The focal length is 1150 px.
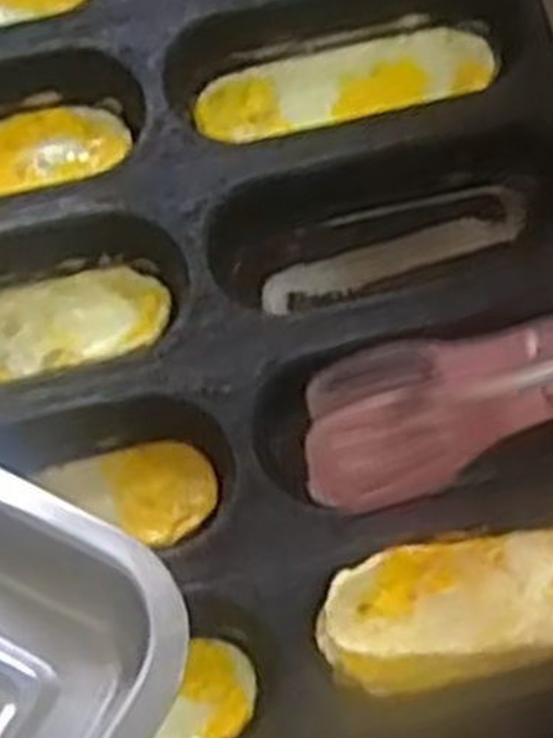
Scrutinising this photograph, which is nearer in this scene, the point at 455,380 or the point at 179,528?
the point at 455,380

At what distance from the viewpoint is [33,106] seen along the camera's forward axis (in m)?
0.616

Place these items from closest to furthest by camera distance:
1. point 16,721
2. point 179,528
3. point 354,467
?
point 16,721, point 354,467, point 179,528

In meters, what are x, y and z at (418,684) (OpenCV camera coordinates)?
(0.062, 0.137, 0.487)

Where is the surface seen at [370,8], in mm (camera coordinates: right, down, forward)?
(51, -190, 631)

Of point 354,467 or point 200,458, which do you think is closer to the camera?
point 354,467

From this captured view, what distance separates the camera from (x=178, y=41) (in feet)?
1.972

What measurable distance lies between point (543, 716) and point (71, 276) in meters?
0.308

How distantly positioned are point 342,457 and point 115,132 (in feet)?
0.821

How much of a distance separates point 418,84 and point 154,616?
36.8 cm

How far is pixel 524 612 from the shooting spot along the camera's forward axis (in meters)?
0.489

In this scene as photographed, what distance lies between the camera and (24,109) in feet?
2.011

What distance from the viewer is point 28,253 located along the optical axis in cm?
60.4

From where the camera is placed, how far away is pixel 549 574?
49.2 cm

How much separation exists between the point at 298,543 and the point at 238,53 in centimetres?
26.9

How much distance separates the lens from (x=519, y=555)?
0.495 m

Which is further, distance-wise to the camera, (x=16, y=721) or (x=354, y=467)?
(x=354, y=467)

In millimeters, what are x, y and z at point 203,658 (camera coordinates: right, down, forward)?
(-33, 130, 508)

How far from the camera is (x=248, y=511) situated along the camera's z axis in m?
0.508

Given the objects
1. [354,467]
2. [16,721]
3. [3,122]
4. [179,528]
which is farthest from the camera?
[3,122]

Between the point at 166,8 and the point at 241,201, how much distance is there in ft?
0.364

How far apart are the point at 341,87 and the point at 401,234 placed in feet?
0.278

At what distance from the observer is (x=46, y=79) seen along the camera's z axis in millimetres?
612
